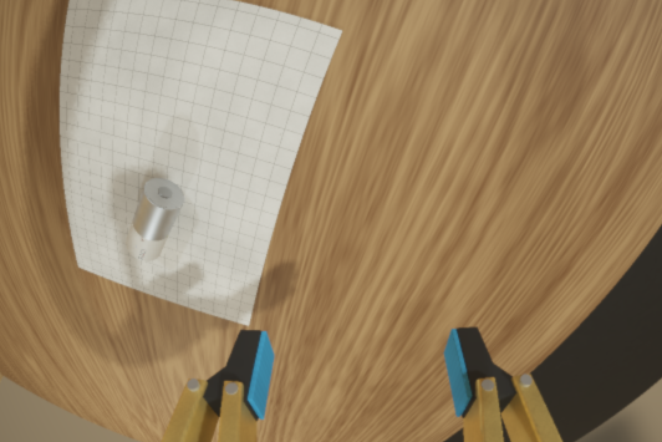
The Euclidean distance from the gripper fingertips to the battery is 17.4 cm.
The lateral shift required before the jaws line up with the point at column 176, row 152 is 13.1 cm to the left.
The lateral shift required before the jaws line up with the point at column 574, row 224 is 19.2 cm to the right.
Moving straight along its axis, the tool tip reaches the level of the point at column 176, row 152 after 13.1 cm.
